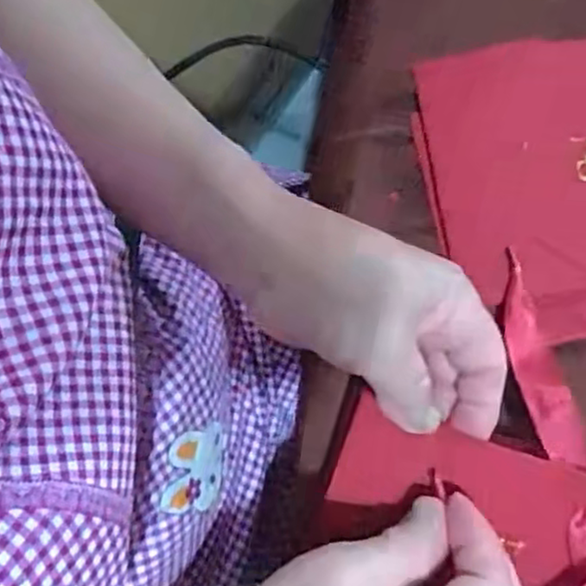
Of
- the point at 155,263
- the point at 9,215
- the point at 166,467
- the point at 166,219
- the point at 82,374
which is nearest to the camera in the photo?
the point at 9,215

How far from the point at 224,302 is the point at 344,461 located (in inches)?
4.75

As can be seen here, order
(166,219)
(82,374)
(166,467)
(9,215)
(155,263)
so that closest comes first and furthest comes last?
(9,215)
(82,374)
(166,219)
(166,467)
(155,263)

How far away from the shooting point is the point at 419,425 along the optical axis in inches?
11.54

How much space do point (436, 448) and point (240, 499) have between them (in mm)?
128

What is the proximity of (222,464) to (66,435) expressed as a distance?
13.6cm

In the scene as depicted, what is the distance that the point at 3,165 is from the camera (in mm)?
200

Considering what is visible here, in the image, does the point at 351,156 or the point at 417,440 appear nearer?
the point at 417,440

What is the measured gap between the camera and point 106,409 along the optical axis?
25.5cm

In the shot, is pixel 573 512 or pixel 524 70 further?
pixel 524 70

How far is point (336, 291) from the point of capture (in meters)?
0.26

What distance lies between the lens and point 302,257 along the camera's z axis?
0.862ft

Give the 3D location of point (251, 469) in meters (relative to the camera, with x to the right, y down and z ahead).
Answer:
(-0.023, 0.098, 0.385)

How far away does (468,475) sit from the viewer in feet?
0.97

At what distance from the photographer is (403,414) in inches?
11.47

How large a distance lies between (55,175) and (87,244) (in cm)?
2.6

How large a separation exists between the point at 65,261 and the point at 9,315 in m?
0.03

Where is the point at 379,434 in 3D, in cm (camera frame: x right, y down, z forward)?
(3.8, 6.2, 30.8)

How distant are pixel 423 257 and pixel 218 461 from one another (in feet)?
0.52

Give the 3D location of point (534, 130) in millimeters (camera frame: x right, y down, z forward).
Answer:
(128, -87, 371)

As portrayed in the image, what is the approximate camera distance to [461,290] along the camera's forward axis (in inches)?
10.89

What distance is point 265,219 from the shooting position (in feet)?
0.89
